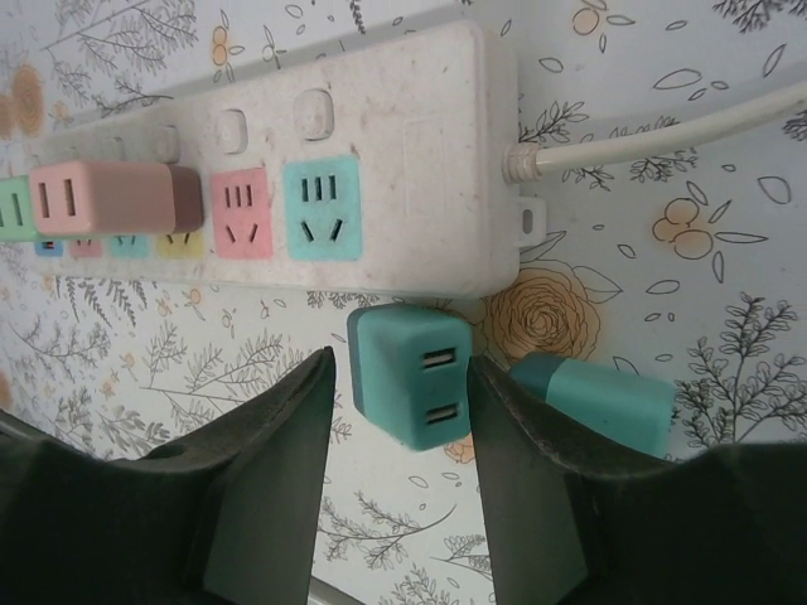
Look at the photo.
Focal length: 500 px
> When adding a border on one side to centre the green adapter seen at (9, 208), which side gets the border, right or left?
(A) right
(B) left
B
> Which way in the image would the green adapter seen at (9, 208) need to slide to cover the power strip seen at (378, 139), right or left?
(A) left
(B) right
B
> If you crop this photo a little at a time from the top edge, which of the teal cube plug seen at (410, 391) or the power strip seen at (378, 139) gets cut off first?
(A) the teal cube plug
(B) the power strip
B
